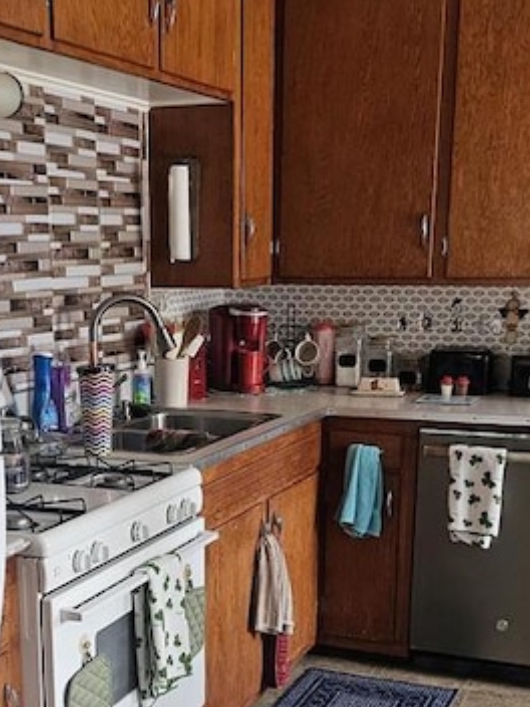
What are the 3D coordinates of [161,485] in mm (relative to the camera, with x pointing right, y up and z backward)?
(-243, -309, -2627)

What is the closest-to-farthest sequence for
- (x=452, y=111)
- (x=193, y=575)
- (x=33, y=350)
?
(x=193, y=575) → (x=33, y=350) → (x=452, y=111)

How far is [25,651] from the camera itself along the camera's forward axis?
7.07 ft

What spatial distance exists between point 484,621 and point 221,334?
4.62ft

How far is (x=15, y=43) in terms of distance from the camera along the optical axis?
2699mm

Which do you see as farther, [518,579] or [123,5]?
[518,579]

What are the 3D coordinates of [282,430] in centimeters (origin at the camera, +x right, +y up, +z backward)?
(5, -24, -351)

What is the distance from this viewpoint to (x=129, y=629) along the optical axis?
2479 mm

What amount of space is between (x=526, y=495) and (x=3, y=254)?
183cm

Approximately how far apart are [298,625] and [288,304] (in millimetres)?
1410

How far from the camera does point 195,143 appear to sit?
396 cm

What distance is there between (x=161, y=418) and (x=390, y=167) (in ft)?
4.21

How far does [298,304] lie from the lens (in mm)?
4664

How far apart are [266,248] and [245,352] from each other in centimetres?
39

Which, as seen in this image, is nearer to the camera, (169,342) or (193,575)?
(193,575)

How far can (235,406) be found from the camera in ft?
12.5

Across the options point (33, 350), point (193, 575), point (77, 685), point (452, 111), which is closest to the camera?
point (77, 685)

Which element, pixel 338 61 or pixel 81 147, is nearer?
pixel 81 147

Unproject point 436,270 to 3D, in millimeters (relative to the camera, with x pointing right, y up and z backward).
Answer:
(609, 284, -4186)

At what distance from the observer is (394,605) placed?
3942 mm

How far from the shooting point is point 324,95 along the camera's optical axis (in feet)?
14.0

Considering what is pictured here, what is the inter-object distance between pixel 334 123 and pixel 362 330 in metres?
0.79

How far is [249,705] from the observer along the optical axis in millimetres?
3564
